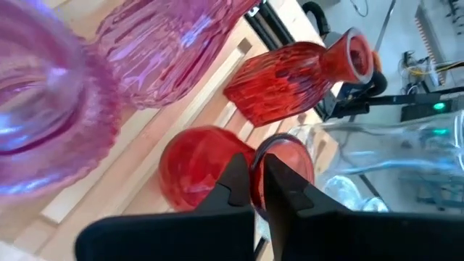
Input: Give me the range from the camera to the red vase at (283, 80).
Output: 18 centimetres
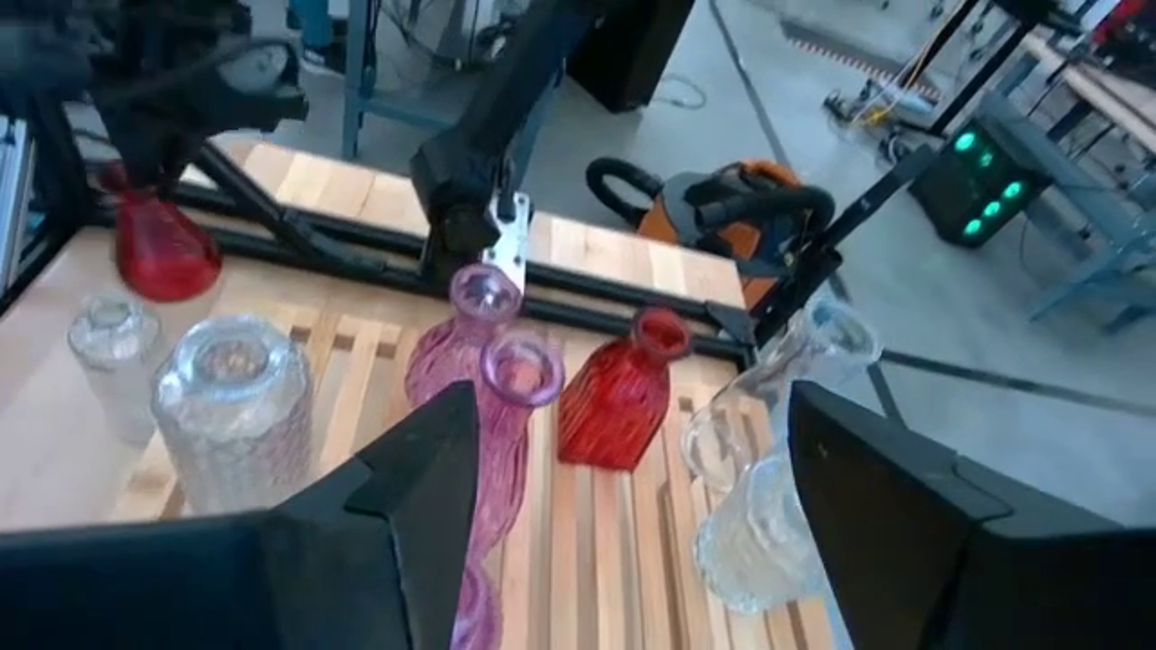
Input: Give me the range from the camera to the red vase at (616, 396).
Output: 33 centimetres
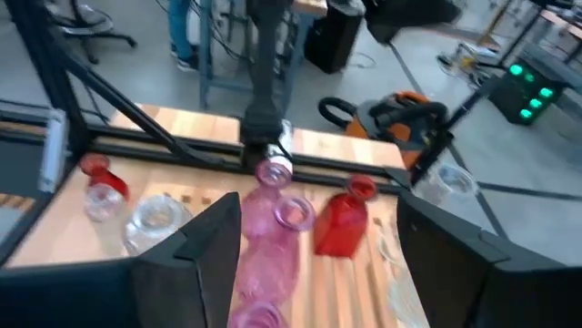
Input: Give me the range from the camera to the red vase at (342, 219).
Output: 33 centimetres
